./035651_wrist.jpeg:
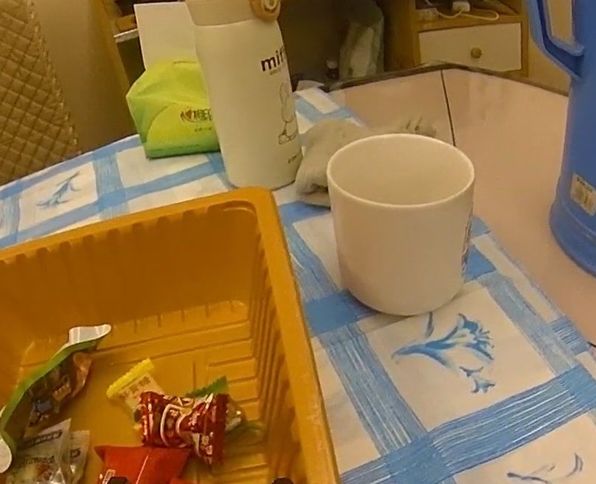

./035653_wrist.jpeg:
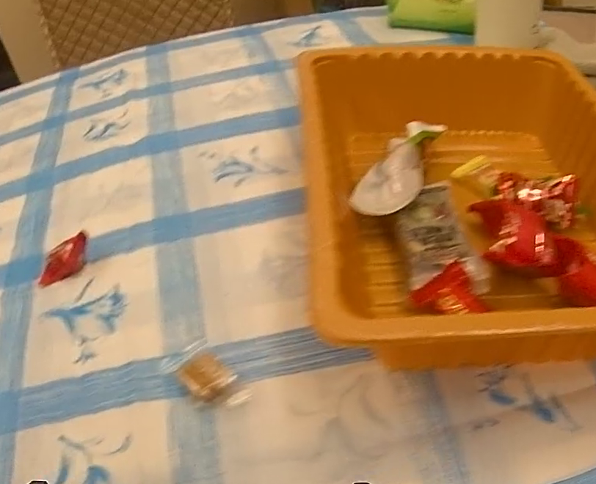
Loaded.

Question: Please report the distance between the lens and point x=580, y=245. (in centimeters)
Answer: The camera is 28.2 cm from point x=580, y=245.

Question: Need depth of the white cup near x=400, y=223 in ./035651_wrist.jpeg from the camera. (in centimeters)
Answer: The depth is 27.7 cm.

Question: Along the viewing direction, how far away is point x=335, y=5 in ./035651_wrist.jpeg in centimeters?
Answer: 128.1 cm from the camera.

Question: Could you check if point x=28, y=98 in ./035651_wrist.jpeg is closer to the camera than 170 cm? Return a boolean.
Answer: true

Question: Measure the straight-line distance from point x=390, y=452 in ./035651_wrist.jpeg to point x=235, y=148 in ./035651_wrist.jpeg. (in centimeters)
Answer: Around 28.4 cm, point to point.

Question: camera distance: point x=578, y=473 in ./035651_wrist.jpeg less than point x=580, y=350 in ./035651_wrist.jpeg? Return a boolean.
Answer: true

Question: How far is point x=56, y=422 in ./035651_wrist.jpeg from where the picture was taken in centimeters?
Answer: It's about 28.2 cm away.

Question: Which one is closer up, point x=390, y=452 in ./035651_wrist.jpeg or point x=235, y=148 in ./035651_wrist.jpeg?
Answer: Point x=390, y=452 in ./035651_wrist.jpeg, I think.

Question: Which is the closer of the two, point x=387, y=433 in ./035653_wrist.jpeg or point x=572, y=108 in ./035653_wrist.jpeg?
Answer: The closer one is point x=387, y=433 in ./035653_wrist.jpeg.

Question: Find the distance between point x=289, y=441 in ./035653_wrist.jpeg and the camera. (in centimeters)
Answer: The camera is 24.3 cm from point x=289, y=441 in ./035653_wrist.jpeg.

